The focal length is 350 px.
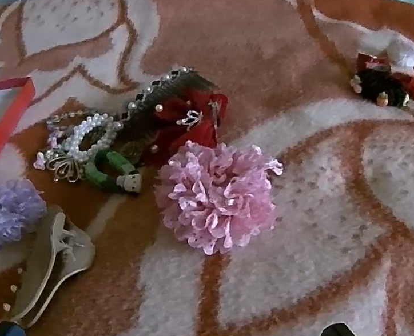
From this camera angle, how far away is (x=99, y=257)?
251 millimetres

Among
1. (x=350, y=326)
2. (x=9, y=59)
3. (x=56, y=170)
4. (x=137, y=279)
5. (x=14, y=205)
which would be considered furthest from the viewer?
(x=9, y=59)

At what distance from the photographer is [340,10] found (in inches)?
21.52

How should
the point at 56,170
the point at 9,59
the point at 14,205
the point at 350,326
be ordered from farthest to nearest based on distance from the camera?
1. the point at 9,59
2. the point at 56,170
3. the point at 14,205
4. the point at 350,326

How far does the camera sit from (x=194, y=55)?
0.478 m

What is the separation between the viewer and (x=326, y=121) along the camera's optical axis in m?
0.349

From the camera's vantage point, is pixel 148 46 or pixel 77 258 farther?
pixel 148 46

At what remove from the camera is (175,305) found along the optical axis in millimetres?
209

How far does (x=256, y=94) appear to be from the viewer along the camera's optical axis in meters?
0.396

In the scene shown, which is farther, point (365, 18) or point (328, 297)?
point (365, 18)

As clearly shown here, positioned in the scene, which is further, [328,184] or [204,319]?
[328,184]

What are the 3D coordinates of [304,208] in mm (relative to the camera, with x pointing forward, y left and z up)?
(264, -75, -29)

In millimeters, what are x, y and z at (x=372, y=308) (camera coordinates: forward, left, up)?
(194, -108, -84)

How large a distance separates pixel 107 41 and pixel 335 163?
0.394 meters

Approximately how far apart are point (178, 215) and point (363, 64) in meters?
0.339

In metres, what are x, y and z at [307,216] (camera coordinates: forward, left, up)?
(0.256, -0.076, -0.035)

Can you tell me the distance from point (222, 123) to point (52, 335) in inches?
10.00

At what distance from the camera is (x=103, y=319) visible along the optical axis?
206 millimetres

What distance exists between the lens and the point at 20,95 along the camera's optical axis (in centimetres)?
39.5

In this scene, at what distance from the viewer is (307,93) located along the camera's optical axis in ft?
1.269

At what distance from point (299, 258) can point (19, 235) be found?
0.711 ft

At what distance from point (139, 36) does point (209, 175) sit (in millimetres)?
365

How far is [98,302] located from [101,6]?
1.693ft
